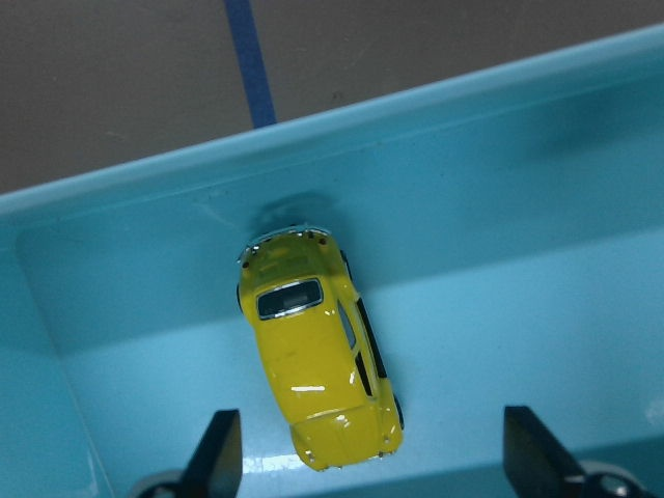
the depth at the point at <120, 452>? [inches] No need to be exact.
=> roughly 9 inches
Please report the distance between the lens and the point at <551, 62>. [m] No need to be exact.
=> roughly 0.10 metres
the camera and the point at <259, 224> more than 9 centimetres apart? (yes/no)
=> yes
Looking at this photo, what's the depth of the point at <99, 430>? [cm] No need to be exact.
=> roughly 24 centimetres
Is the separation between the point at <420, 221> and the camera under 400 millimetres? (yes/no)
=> yes
